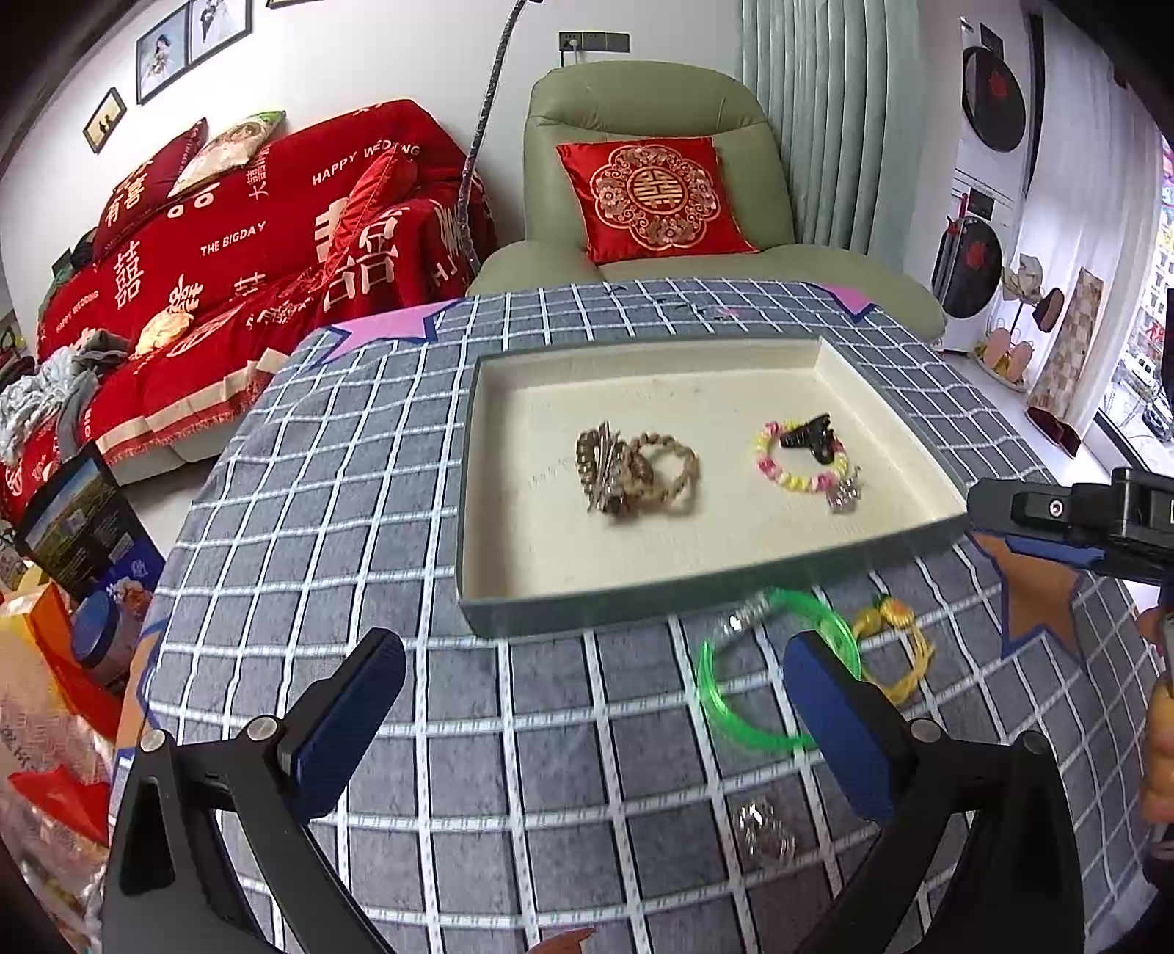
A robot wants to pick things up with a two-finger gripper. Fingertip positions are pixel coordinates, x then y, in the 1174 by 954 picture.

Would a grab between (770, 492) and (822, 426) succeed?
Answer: Yes

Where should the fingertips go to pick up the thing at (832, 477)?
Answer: [[737, 440], [857, 460]]

